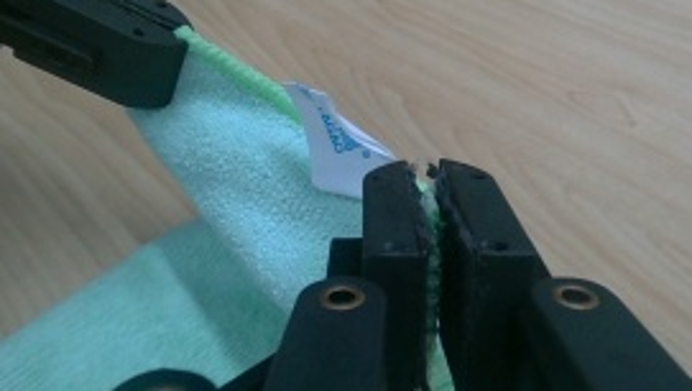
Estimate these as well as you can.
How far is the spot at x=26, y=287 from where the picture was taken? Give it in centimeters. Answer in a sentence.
From the viewpoint of this photo, the spot at x=26, y=287 is 20.7cm away.
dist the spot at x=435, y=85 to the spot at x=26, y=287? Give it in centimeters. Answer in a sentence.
From the spot at x=435, y=85 to the spot at x=26, y=287 it is 18.4cm.
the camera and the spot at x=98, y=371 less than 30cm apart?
Yes
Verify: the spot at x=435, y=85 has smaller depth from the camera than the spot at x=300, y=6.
Yes
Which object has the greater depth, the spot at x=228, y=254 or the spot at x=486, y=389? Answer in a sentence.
Checking the spot at x=228, y=254 against the spot at x=486, y=389, the farther from the camera turns out to be the spot at x=228, y=254.
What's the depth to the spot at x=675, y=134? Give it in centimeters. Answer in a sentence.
In this image, the depth of the spot at x=675, y=134 is roughly 21.8cm.
